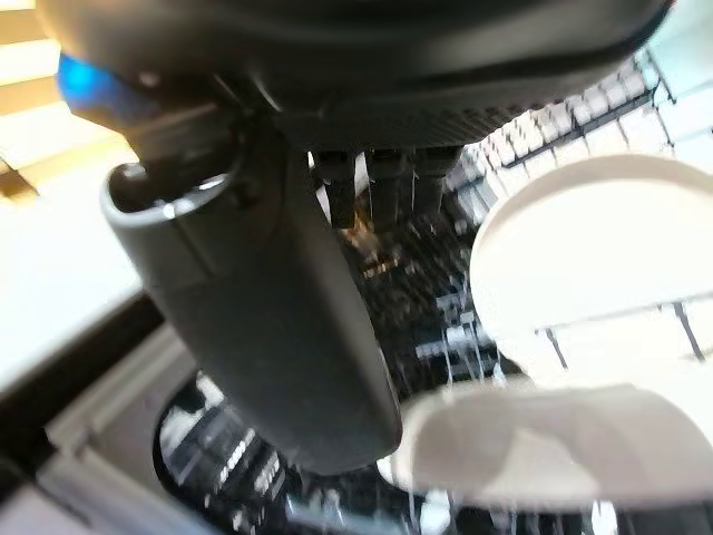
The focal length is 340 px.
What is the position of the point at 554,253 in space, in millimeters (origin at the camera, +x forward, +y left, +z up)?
(306, -181, 22)

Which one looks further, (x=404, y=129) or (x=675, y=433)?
(x=675, y=433)

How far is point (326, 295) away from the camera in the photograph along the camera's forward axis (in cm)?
7.5

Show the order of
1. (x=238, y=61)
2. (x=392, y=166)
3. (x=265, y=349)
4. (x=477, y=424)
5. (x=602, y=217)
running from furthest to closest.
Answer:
(x=602, y=217) → (x=477, y=424) → (x=392, y=166) → (x=265, y=349) → (x=238, y=61)

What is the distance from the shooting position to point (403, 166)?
0.130 metres

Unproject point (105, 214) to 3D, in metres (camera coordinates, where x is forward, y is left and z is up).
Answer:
(0.061, 0.045, 0.011)

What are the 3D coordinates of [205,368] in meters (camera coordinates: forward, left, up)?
(0.079, 0.035, -0.021)

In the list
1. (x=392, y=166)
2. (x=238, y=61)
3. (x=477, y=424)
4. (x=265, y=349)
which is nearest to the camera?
(x=238, y=61)

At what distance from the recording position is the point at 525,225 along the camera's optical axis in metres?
0.323

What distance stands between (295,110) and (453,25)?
0.100ft

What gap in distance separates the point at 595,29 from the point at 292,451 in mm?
118

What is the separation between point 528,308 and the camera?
306 millimetres

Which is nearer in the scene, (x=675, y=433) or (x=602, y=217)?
(x=675, y=433)

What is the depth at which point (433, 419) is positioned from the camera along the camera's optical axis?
18.8 cm

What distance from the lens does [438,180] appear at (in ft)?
0.440

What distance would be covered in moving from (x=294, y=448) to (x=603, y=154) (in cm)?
32.9

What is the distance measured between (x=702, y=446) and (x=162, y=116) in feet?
0.753

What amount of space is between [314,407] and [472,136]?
0.079 m

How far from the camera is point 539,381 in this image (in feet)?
0.594

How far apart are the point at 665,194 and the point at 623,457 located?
22.0 centimetres

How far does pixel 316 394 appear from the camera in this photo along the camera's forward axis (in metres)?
0.083

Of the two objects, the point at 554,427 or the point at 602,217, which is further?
the point at 602,217

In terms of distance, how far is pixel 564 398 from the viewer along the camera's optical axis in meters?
0.173
